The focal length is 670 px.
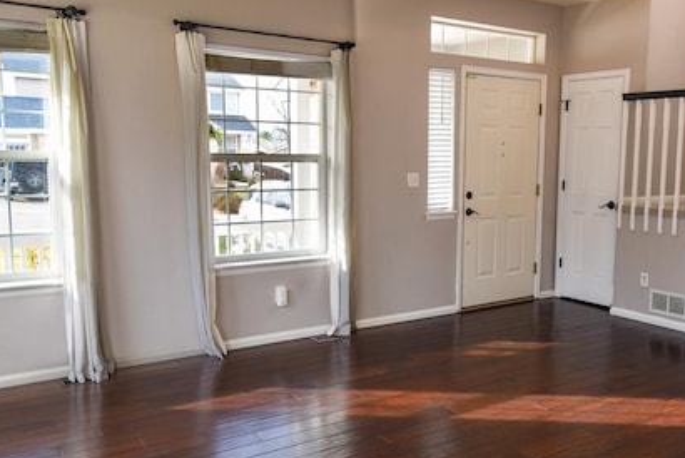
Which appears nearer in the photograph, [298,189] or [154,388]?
[154,388]

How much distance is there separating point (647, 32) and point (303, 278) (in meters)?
3.49

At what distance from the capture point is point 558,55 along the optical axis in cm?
601

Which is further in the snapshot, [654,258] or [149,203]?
[654,258]

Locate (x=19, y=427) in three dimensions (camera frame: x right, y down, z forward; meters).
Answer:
(-1.59, 0.99, 3.51)

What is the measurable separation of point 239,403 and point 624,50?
4252 mm

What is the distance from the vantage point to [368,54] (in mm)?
5050

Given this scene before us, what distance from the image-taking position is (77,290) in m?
4.08

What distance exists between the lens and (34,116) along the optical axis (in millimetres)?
4078

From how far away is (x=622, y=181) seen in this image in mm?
5511

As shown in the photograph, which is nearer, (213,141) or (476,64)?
(213,141)

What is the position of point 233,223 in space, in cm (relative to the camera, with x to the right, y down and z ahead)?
(-75, -4, 478)

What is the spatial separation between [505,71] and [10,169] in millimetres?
3841

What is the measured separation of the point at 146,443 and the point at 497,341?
8.49 ft

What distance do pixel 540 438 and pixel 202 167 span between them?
104 inches

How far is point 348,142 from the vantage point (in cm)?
490

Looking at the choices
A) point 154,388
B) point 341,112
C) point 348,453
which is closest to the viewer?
point 348,453

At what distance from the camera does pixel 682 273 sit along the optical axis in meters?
5.00

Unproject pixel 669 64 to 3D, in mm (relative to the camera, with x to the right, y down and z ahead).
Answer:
(2822, -1425, 5535)

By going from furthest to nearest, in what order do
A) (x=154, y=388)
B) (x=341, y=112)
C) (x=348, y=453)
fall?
(x=341, y=112) → (x=154, y=388) → (x=348, y=453)

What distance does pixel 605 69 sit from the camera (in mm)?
5664

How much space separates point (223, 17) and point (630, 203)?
138 inches

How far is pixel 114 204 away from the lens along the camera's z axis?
4257 millimetres
